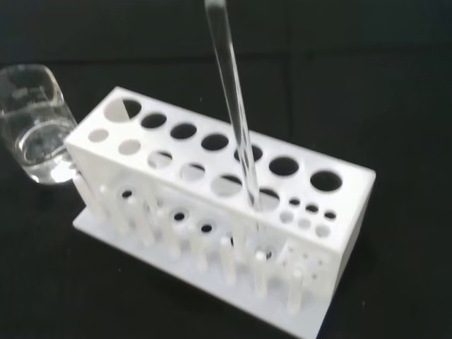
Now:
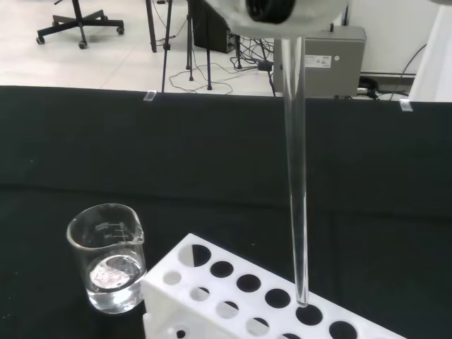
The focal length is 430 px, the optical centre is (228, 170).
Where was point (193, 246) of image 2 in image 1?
[125, 103]
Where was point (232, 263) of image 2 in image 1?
[165, 113]
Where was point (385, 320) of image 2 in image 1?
[339, 155]
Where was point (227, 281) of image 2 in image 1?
[160, 132]
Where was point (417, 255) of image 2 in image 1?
[375, 87]
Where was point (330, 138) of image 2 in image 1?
out of view
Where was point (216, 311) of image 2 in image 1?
[148, 163]
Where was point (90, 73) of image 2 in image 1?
out of view
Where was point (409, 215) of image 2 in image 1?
[369, 46]
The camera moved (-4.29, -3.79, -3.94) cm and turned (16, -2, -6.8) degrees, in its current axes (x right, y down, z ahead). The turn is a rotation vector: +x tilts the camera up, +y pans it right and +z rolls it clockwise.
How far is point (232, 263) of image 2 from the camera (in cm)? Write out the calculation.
Same point in image 1: (165, 113)
Lens distortion: small
Without the rotation = (165, 113) rotated by (-16, 2, 6.8) degrees = (180, 227)
Shift in x = 180 − 232 = -52 px
Pixels from centre = 180 − 228 = -48 px
Depth = (focal length × move right − pixels from centre × move ahead) ÷ shift = (430 × (-4.29) − (-48) × (-3.94)) ÷ (-52) = (-1844.7 − 189.12) ÷ (-52) = -2033.82 ÷ (-52) = 39.1 cm
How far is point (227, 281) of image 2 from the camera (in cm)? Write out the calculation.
Same point in image 1: (160, 132)
Lens distortion: small
Without the rotation = (160, 132) rotated by (-16, 2, 6.8) degrees = (172, 246)
Shift in x = 172 − 227 = -55 px
Pixels from centre = 172 − 228 = -56 px
Depth = (focal length × move right − pixels from centre × move ahead) ÷ shift = (430 × (-4.29) − (-56) × (-3.94)) ÷ (-55) = (-1844.7 − 220.64) ÷ (-55) = -2065.34 ÷ (-55) = 37.6 cm
